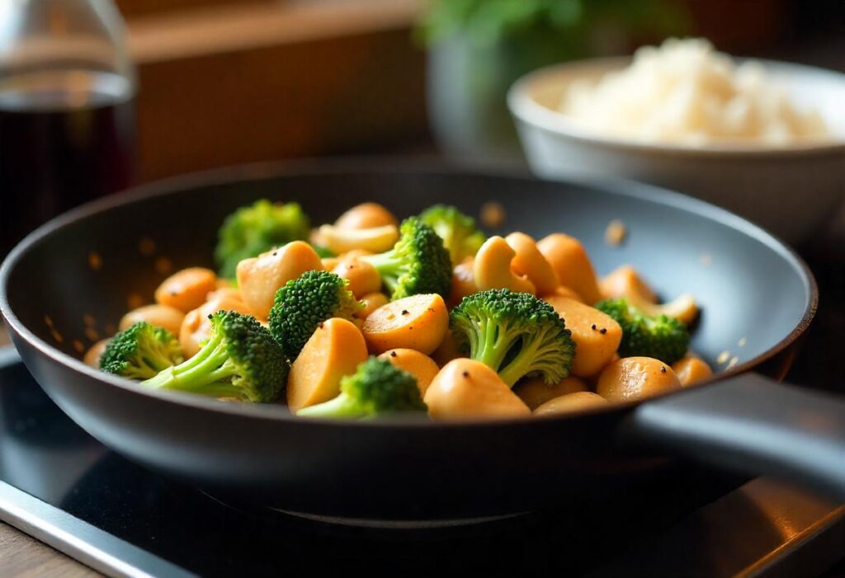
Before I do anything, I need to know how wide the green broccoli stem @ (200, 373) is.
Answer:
Looks like 0.014 metres.
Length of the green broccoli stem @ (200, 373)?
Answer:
Roughly 0.030 metres at its longest.
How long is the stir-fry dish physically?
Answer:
Roughly 0.190 metres.
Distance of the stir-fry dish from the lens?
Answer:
Estimated at 0.491 metres.
